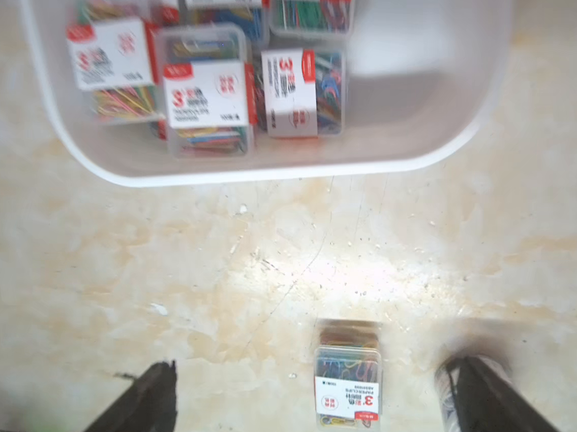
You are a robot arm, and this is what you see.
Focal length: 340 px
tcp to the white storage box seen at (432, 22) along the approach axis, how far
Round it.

17 cm.

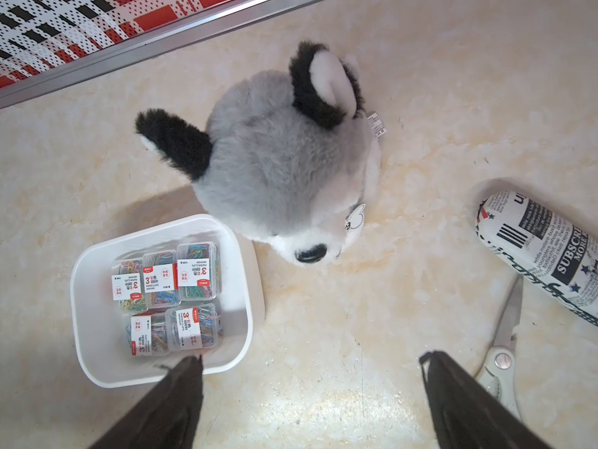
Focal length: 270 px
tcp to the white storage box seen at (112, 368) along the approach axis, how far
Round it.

17 cm.

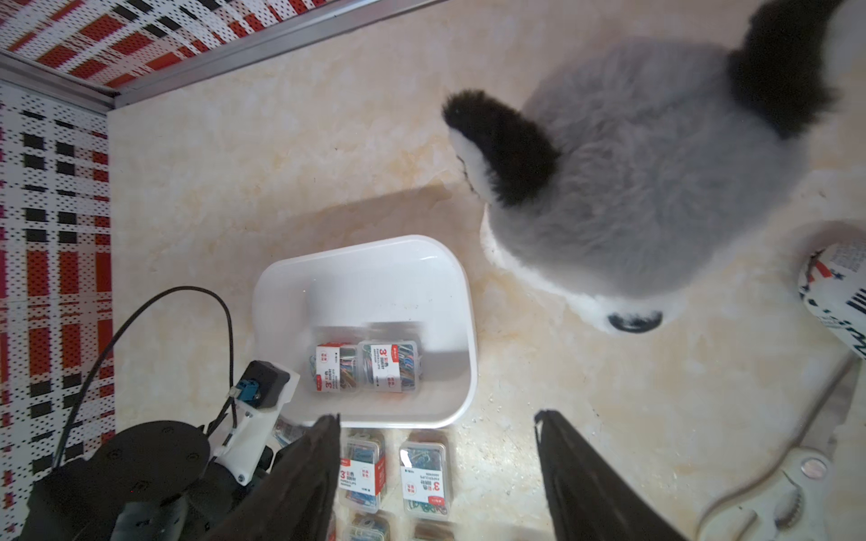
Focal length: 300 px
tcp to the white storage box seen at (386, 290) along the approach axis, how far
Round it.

24 cm.

